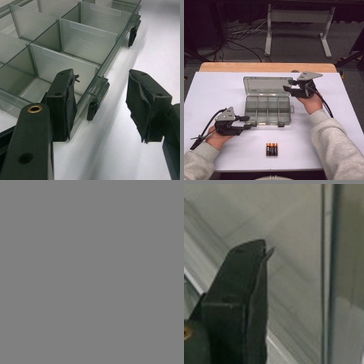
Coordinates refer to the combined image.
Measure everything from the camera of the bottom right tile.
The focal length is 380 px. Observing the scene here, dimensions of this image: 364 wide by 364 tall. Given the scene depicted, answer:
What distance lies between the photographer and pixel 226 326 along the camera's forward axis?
0.073 metres

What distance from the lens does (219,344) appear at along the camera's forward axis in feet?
0.242

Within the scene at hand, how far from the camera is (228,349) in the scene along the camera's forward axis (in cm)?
7.4

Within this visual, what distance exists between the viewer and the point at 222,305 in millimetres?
72
